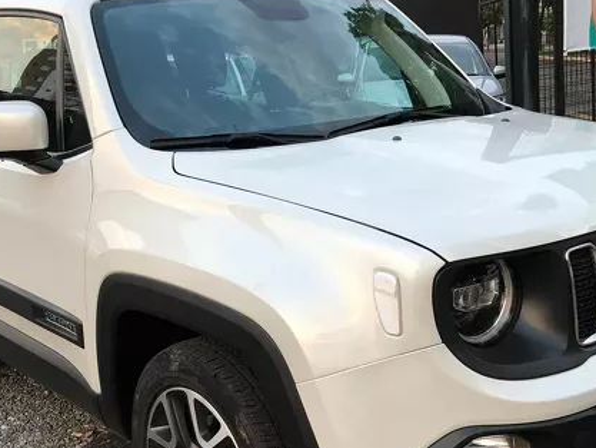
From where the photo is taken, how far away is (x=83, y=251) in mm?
3017

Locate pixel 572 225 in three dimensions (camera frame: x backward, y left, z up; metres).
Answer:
(-2.37, -0.70, 0.00)

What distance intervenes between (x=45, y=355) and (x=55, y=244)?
484 mm

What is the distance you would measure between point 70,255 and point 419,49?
1.75 metres

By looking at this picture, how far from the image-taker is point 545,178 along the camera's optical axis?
8.57 feet

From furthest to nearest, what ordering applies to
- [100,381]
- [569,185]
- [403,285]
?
[100,381]
[569,185]
[403,285]

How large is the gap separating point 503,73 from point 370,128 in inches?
120

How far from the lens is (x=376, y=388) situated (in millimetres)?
2181

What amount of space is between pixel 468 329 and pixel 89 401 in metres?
1.49

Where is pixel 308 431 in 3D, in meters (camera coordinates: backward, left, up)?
(-2.30, -0.02, -0.52)

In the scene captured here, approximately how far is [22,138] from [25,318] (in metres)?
0.82

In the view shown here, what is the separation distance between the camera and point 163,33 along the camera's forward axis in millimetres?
3333

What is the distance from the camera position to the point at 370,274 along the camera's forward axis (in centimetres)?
219

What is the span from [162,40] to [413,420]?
174 centimetres

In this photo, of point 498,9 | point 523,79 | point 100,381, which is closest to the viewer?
point 100,381

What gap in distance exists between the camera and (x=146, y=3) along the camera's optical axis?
11.3 ft

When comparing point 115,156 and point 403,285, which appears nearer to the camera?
point 403,285

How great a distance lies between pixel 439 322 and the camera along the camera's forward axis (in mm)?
2173

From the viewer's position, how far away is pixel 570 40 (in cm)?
554

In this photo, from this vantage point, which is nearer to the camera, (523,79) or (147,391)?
(147,391)

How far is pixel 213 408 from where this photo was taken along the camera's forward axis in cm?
256

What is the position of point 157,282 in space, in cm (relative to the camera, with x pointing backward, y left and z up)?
(-266, 40, -17)

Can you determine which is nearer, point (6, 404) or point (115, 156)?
point (115, 156)
